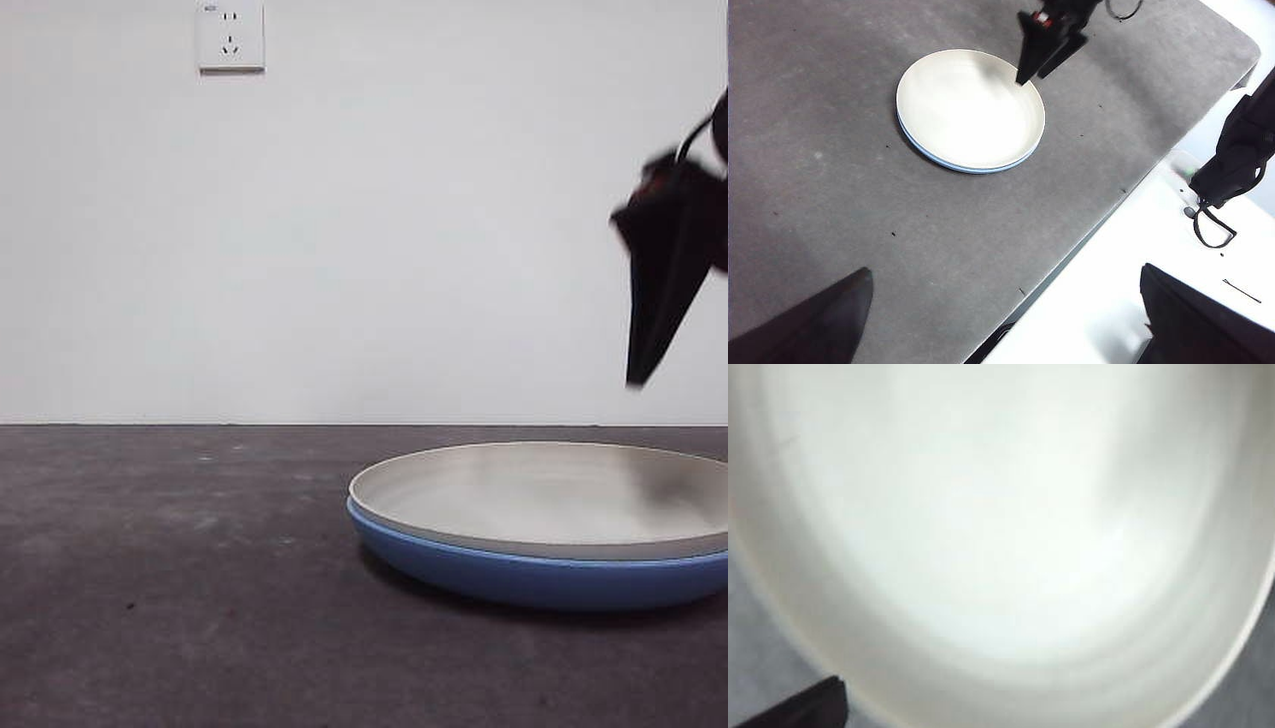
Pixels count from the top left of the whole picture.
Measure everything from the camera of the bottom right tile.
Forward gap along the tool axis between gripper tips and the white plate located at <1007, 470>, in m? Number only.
0.081
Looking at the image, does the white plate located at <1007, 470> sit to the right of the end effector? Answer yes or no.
no
